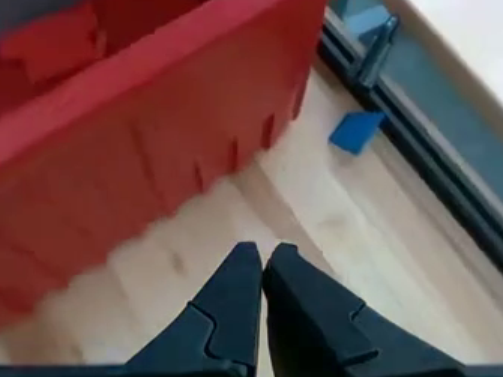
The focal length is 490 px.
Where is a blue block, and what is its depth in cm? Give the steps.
Location: (355, 131)
Edges: (342, 148), (370, 111)
Size in pixels = √((370 - 342)² + (148 - 111)²) = 46 px
Actual size ≈ 3.8 cm
Depth = focal length × actual size / size in pixels = 490 × 3.8 / 46 = 40.5 cm
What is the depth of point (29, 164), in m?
0.178
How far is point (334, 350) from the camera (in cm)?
6.2
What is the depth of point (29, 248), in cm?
26.3
